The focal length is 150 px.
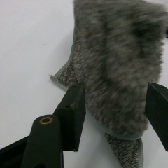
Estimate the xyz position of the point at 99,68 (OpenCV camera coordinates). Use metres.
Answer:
(0.017, -0.016, 0.159)

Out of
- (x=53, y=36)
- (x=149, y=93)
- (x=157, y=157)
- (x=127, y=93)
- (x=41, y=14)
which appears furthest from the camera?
(x=41, y=14)

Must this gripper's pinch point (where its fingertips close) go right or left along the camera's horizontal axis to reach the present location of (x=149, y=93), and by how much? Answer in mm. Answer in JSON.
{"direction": "right", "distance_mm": 21}

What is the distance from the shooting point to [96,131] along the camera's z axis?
183 millimetres

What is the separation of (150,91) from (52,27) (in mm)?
216

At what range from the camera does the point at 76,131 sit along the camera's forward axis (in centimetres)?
7.7

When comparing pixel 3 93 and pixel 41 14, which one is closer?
pixel 3 93

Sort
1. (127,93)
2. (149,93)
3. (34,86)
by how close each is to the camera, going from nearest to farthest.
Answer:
(149,93), (127,93), (34,86)

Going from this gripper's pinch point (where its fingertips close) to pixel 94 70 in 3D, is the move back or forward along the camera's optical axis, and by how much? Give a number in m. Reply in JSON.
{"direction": "forward", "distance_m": 0.053}

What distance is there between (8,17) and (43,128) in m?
0.28

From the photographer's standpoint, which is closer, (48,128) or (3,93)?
(48,128)

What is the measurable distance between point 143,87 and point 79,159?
0.355 feet

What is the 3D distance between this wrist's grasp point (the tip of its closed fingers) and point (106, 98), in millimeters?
45

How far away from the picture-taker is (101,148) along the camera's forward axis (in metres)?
0.17

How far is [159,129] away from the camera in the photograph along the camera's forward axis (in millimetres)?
82

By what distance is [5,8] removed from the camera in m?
0.29

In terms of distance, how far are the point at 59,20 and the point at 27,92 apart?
13.5cm

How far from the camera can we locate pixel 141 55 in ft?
0.45

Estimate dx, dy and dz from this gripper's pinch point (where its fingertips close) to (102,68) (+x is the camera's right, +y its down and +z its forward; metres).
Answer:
(-0.005, -0.023, 0.044)

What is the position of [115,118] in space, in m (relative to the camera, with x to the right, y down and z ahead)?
(0.032, 0.035, 0.152)

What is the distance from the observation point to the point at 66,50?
9.43 inches

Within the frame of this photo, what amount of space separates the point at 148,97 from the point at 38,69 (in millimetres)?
172

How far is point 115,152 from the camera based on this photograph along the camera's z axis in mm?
166

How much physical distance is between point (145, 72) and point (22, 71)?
0.572 ft

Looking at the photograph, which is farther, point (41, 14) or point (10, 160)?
point (41, 14)

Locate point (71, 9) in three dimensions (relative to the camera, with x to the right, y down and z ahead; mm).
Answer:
(-22, -133, 276)

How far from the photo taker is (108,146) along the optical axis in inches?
6.86
